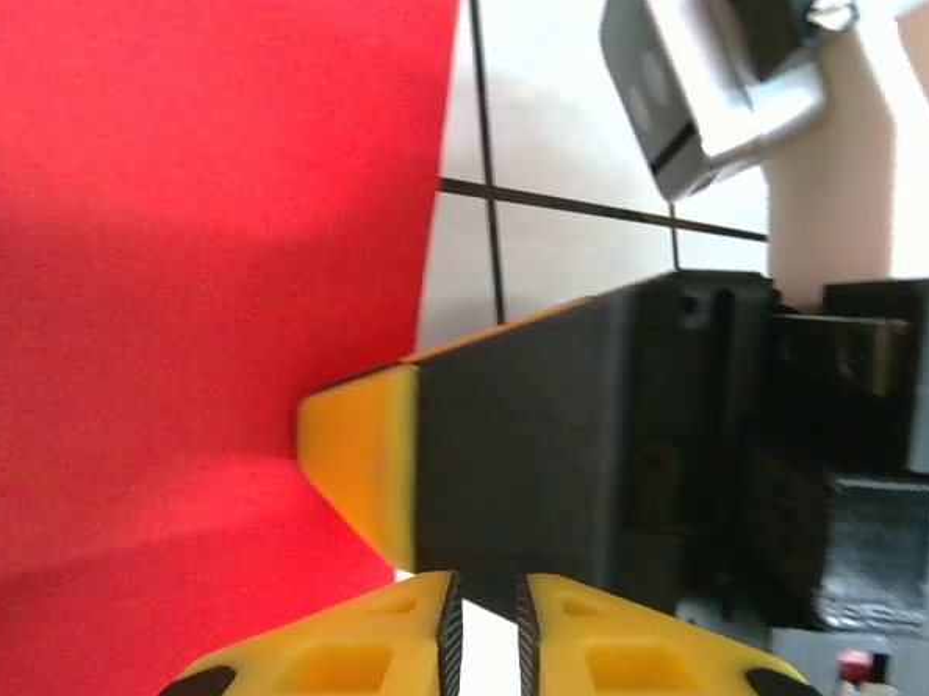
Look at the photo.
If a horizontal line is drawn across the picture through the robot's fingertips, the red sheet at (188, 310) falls above it.
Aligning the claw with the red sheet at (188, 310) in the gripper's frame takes 5.7 cm to the left and 3.2 cm up.
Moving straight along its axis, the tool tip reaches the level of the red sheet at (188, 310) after 4.0 cm.
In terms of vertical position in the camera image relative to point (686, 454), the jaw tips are further down.
